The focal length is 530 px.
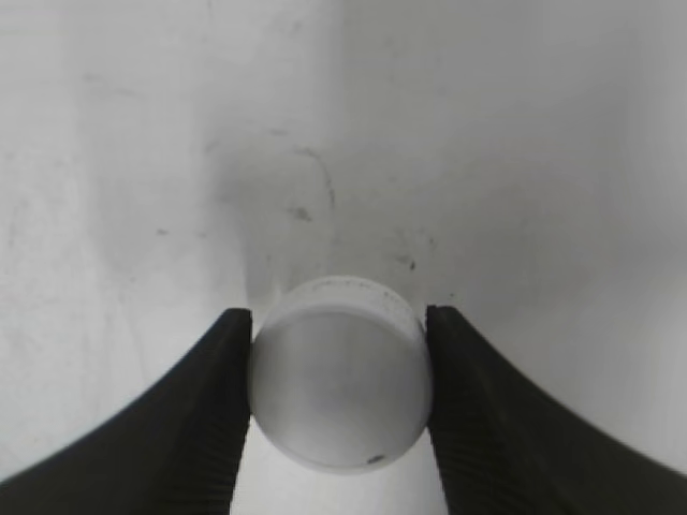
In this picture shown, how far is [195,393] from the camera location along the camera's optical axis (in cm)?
8.3

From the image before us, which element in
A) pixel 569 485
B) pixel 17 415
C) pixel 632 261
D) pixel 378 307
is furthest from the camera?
pixel 17 415

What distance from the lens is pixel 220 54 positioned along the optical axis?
4.63 inches

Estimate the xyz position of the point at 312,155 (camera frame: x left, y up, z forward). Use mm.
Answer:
(8, 19, 124)

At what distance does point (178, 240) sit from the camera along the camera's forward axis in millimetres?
132

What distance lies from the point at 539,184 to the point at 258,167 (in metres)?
0.07

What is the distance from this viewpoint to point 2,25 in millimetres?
118

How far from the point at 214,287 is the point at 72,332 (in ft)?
0.14

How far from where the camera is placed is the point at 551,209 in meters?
0.12

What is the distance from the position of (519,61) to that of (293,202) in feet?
0.20

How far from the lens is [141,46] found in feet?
0.39

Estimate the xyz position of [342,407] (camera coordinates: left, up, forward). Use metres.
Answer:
(0.001, -0.034, 0.107)

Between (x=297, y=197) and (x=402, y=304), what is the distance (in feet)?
0.12

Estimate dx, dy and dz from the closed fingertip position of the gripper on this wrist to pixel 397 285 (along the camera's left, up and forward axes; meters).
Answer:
(-0.014, 0.013, 0.011)

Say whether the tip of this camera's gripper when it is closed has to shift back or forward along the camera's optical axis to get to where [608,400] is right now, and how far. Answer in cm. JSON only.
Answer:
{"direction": "forward", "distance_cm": 1.9}

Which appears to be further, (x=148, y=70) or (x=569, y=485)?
(x=148, y=70)

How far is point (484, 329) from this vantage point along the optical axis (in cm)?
13.6

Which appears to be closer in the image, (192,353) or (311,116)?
(192,353)

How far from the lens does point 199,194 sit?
0.13 m

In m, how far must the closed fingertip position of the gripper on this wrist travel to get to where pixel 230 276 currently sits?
0.04

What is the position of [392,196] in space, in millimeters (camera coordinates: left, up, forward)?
(-11, 10, 126)

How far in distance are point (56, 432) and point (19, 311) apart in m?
0.04

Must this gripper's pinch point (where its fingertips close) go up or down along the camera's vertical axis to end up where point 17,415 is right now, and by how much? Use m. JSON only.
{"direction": "down", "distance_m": 0.025}

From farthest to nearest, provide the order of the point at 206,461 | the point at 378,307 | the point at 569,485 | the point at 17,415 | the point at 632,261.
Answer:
1. the point at 17,415
2. the point at 632,261
3. the point at 378,307
4. the point at 206,461
5. the point at 569,485

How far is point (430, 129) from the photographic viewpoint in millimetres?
120

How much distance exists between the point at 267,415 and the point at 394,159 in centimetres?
6.3

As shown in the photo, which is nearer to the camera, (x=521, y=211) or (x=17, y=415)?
(x=521, y=211)
